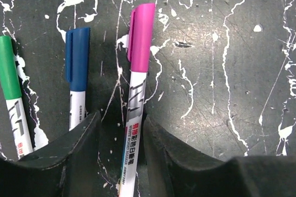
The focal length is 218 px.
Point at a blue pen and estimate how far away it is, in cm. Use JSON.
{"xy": [77, 75], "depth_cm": 13.8}
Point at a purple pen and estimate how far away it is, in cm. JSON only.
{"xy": [135, 84], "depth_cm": 13.9}
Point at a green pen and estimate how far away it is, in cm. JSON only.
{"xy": [9, 87], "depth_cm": 14.4}
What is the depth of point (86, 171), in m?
0.105
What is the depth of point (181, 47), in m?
0.142
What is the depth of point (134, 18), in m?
0.134
